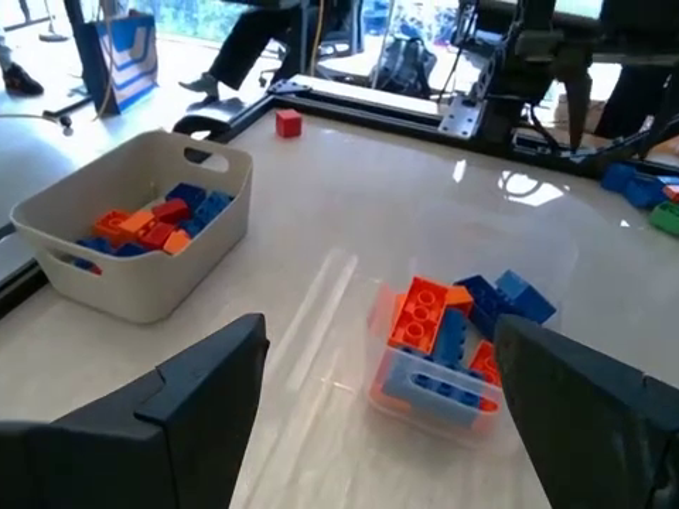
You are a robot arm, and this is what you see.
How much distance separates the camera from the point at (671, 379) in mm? The distance between the camera and the point at (671, 379) comes out to 394 millimeters.
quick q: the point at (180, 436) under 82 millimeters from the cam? yes
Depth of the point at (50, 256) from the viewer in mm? In camera coordinates, the point at (50, 256) has a depth of 363 millimeters.
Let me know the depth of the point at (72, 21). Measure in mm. The range from the camera to the point at (72, 21) is 2482 millimeters.
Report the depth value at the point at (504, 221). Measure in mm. The distance from the camera to the point at (504, 221) is 561 millimeters.
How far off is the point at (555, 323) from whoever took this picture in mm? The distance from the camera to the point at (555, 323) is 435 millimeters.
